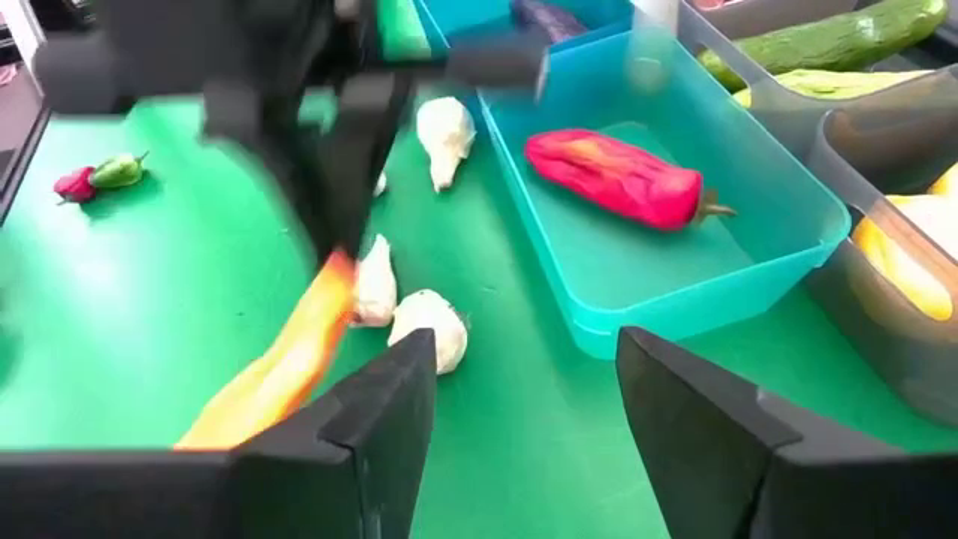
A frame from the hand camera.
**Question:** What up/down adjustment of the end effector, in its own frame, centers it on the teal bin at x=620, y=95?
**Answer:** up by 2.0 inches

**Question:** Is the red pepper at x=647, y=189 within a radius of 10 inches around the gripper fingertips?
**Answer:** yes

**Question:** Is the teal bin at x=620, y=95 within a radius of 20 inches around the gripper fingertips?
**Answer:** yes

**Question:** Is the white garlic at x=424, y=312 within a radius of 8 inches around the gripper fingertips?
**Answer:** yes

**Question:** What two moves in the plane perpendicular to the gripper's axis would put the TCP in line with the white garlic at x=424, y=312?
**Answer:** left by 1.5 inches, down by 2.0 inches

